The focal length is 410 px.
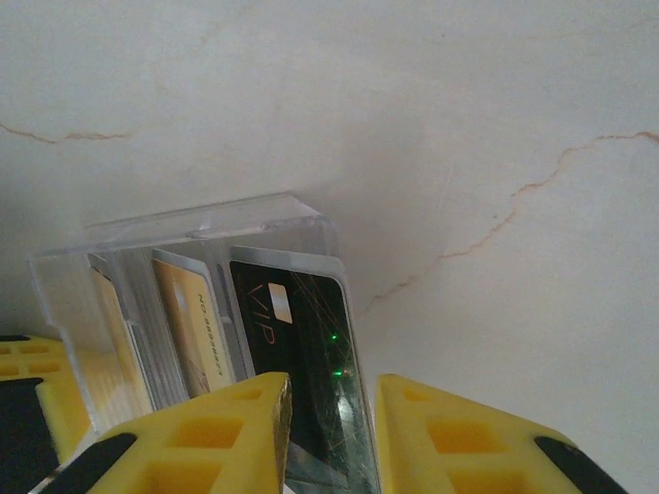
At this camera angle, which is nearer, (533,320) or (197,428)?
(197,428)

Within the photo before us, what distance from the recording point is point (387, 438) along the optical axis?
0.078 m

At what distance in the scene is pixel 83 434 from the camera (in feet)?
0.489

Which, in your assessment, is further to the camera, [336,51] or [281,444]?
[336,51]

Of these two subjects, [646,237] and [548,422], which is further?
[548,422]

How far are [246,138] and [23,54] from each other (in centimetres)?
9.3

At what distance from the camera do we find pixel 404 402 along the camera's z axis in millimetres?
75

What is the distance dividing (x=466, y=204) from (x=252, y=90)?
8.8 cm

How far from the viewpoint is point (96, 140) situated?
0.158 meters

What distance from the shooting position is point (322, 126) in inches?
5.76

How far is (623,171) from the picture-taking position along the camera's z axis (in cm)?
13.8

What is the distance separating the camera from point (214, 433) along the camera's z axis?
0.236 feet

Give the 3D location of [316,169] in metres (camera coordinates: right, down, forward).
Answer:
(-0.004, -0.029, 0.150)

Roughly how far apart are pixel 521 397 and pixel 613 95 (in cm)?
11.7

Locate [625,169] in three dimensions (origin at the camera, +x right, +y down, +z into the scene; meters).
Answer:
(0.102, -0.027, 0.138)

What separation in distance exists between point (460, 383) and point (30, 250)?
0.191 metres

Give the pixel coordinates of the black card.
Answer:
(305, 350)

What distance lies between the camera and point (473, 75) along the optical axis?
5.37 inches
